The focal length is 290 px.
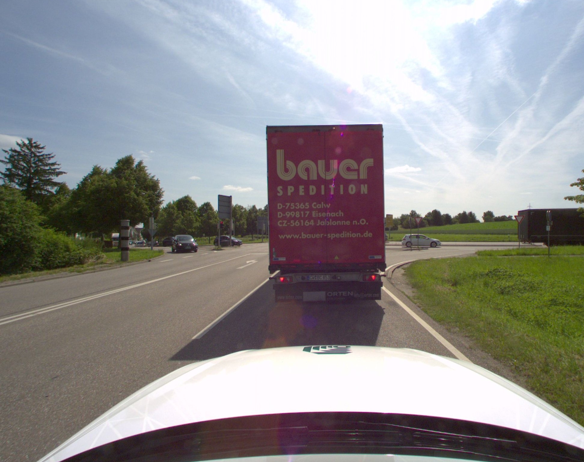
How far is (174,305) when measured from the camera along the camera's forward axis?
22.2 ft

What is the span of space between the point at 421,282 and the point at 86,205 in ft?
102

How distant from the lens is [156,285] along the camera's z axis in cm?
980

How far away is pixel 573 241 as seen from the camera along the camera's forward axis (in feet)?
84.9

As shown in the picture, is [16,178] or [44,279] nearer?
[44,279]

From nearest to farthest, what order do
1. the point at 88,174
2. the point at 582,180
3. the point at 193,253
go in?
the point at 582,180
the point at 193,253
the point at 88,174

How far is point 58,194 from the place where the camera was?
50846 mm

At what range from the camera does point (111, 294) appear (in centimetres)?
825

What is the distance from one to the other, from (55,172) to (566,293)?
226ft

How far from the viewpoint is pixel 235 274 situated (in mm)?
11917

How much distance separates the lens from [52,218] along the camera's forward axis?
130ft

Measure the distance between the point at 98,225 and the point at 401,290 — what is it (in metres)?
31.3

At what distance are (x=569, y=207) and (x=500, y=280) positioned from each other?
1045 inches

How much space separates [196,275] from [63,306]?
4.87 meters

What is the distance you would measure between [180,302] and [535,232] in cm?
3378

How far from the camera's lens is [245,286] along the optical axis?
9058 mm

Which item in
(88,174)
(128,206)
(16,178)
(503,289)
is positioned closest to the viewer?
(503,289)

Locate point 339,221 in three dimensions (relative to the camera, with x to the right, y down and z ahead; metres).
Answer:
(1.11, -0.22, 6.52)

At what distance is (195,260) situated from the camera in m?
19.5

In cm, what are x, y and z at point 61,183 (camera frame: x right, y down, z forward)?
(-4093, -845, 5764)

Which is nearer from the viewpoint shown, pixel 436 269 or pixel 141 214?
pixel 436 269

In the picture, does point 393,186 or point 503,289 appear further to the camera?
point 503,289

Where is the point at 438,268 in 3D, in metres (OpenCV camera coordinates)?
(7.13, 1.79, 13.37)
